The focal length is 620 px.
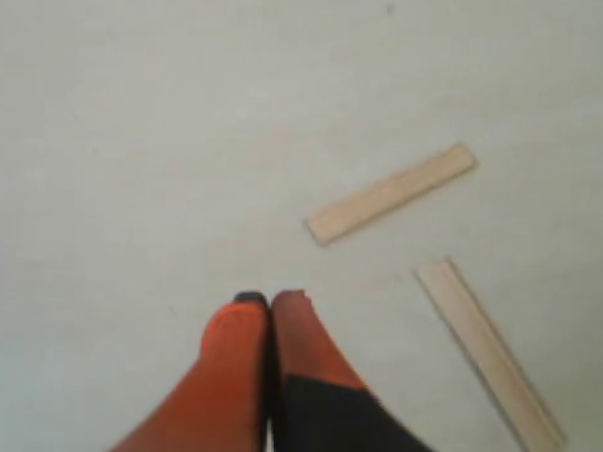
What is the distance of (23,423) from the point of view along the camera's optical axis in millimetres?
303

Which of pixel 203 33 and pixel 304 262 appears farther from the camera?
pixel 203 33

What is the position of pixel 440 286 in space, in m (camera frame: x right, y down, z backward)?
(0.077, 0.033, -0.360)

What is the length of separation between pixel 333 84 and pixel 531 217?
14.7 centimetres

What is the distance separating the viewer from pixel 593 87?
430 millimetres

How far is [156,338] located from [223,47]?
0.648 feet

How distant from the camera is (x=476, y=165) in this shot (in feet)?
1.30

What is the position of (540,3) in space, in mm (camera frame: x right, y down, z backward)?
(175, -164, -460)

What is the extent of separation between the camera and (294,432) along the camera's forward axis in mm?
76

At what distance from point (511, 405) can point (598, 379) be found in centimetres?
5.2

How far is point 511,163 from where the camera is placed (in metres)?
0.40

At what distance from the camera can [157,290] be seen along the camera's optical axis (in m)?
0.34

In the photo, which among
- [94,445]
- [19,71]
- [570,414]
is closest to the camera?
[94,445]

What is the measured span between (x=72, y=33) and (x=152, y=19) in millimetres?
53

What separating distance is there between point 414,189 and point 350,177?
0.130ft

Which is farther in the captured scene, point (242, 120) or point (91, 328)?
point (242, 120)

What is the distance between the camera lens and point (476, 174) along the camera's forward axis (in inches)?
15.46

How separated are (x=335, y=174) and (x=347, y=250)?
0.161ft

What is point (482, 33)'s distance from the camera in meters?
0.44

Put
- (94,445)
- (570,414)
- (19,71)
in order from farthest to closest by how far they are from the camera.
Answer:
(19,71) > (570,414) > (94,445)

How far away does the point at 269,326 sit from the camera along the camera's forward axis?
0.335 feet

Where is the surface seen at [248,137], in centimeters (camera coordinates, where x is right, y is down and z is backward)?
(-3.3, -5.5, -38.3)
